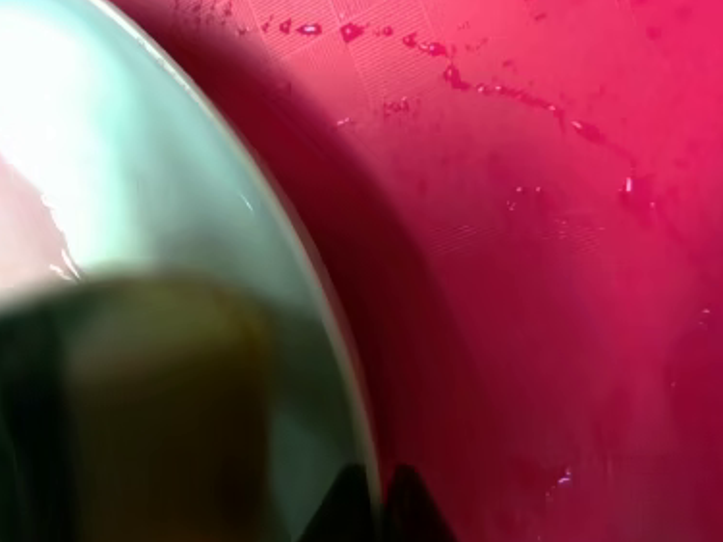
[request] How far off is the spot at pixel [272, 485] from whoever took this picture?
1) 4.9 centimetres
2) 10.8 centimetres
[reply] 2) 10.8 centimetres
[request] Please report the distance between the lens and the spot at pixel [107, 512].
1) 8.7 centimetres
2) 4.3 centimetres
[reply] 1) 8.7 centimetres
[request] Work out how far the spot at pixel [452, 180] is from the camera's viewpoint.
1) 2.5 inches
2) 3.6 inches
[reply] 2) 3.6 inches
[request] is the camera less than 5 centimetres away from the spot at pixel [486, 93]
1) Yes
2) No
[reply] 2) No
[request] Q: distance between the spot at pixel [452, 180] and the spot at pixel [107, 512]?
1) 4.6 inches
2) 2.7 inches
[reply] 2) 2.7 inches
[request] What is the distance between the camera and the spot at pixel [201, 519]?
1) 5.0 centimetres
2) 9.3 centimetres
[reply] 2) 9.3 centimetres
